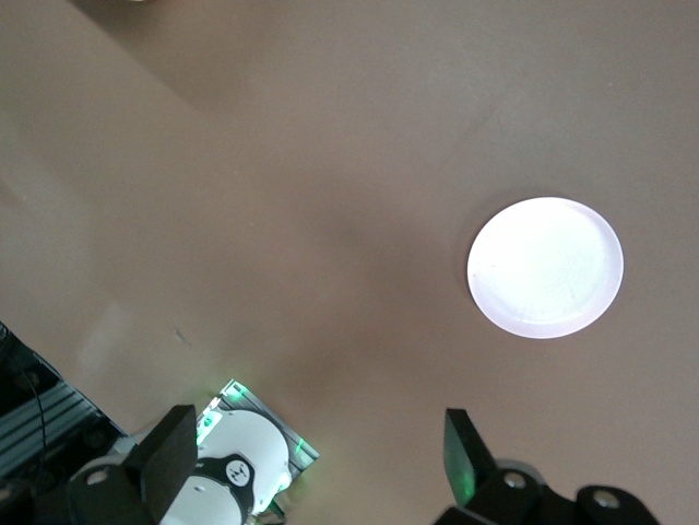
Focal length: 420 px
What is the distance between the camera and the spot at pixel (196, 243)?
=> 662 millimeters.
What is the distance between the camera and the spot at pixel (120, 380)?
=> 766 millimeters.
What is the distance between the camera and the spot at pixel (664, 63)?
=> 471 millimeters.
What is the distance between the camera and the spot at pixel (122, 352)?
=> 750 millimeters.
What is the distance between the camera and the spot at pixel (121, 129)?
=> 645 millimeters.
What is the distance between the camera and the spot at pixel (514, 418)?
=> 610 millimeters.
